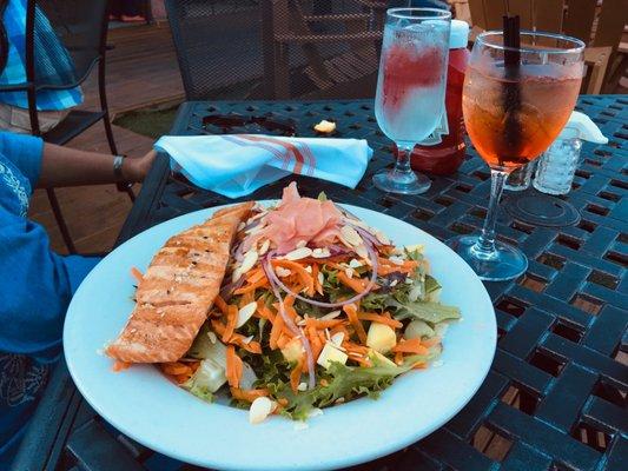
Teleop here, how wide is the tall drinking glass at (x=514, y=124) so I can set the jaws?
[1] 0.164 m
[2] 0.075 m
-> 2
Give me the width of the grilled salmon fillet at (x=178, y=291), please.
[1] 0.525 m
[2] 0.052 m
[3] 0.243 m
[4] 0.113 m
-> 2
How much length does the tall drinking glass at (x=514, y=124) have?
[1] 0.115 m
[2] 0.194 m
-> 2
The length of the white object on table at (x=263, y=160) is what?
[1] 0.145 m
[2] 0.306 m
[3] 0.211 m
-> 3
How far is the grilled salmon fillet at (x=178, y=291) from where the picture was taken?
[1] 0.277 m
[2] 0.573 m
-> 2
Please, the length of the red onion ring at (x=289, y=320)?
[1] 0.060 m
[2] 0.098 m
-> 2
